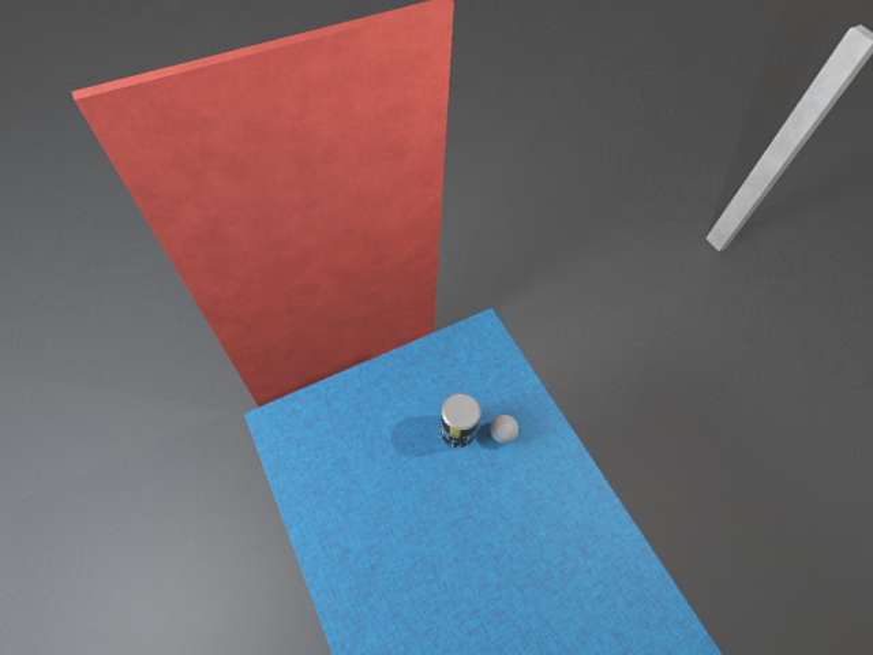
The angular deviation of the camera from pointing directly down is 31°.
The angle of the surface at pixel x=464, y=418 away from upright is 89°.
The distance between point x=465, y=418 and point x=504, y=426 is 9.6 centimeters.
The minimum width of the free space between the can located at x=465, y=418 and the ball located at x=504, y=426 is 2.6 centimeters.
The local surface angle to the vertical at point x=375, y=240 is 0°.
